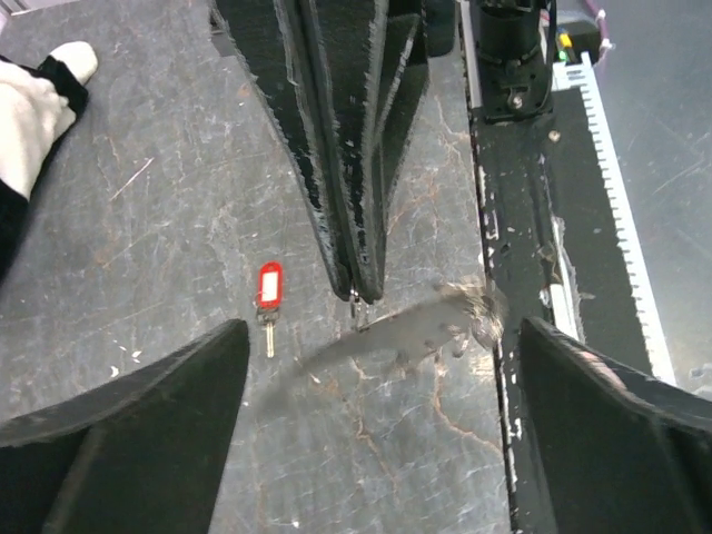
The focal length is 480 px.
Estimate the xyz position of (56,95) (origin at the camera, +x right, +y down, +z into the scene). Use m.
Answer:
(-0.358, -0.206, 0.597)

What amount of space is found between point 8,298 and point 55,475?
0.578 metres

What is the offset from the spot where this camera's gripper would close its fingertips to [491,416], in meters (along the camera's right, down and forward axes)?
(0.097, 0.097, 0.218)

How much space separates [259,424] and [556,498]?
33.2 centimetres

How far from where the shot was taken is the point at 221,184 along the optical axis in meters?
0.540

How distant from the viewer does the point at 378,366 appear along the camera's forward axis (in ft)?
1.333

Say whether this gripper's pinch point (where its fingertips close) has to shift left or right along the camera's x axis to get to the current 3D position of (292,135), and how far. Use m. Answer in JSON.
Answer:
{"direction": "left", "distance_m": 0.023}

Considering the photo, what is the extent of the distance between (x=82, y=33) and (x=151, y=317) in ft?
1.686

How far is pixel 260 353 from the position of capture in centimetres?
43.8

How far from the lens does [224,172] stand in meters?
0.546

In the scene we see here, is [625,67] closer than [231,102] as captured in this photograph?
Yes

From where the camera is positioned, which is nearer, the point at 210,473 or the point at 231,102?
the point at 210,473

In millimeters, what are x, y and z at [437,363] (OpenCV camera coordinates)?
(68, 80, 395)

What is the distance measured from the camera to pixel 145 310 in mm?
489

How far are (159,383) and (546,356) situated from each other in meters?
0.090

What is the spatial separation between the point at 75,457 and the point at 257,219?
447mm

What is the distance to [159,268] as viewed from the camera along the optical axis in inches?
19.96

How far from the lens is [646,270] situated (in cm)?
38.2

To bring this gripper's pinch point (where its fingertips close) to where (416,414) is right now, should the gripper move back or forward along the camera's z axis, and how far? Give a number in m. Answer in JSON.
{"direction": "forward", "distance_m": 0.232}

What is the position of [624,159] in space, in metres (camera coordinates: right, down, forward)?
(0.252, -0.101, 0.432)

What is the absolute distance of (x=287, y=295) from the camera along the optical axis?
0.458m

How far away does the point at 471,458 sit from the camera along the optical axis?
0.357m

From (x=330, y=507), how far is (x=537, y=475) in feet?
0.516

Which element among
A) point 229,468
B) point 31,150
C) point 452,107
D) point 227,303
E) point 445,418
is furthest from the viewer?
point 31,150

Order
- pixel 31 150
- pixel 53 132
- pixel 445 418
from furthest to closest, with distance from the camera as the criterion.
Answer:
1. pixel 53 132
2. pixel 31 150
3. pixel 445 418

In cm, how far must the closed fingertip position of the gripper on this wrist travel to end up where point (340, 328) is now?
28.4

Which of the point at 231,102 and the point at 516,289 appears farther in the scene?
the point at 231,102
